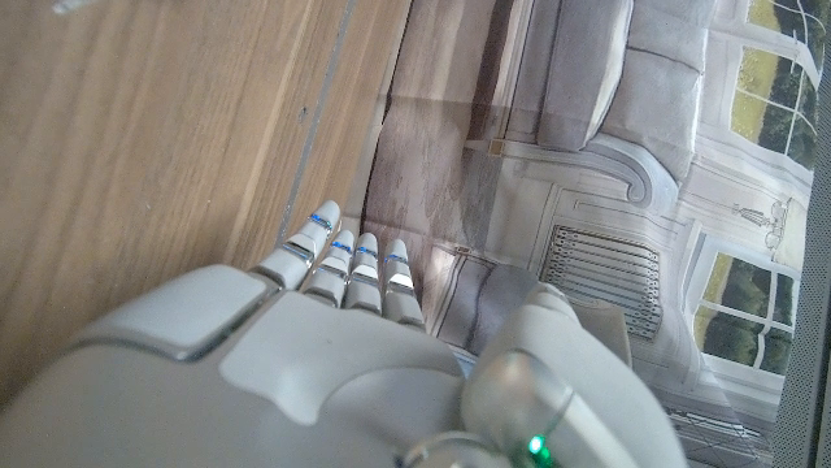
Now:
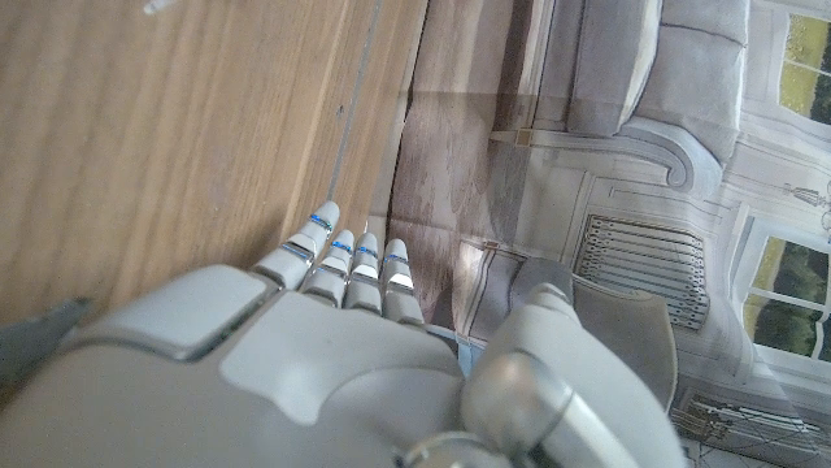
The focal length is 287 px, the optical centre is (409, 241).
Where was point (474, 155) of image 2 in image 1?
[449, 162]
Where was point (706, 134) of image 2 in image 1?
[665, 154]
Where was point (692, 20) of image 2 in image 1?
[656, 45]
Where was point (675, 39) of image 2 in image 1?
[639, 63]
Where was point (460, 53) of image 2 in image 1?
[438, 62]
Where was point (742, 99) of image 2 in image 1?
[697, 123]
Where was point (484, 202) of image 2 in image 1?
[457, 208]
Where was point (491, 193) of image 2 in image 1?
[464, 199]
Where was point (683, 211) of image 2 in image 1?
[641, 225]
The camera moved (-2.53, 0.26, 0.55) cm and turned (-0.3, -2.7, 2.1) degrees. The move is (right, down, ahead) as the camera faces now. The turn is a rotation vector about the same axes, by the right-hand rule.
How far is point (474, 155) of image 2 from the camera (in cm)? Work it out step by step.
In image 1: (449, 162)
Lens distortion: small
Corrected for the turn = (449, 162) rotated by (0.3, 2.7, -2.1) degrees = (460, 158)
Shift in x = 460 - 474 = -14 px
Pixels from centre = 460 - 409 = 51 px
Depth = (focal length * move right - pixels from centre * move ahead) / shift = (287 * (-2.53) - 51 * 0.55) / (-14) = (-726.11 - 28.05) / (-14) = -754.16 / (-14) = 53.9 cm
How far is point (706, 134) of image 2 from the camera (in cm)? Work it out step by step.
In image 1: (665, 154)
Lens distortion: small, but non-square pixels can throw off triangulation
Estimated depth ~ 45.2 cm
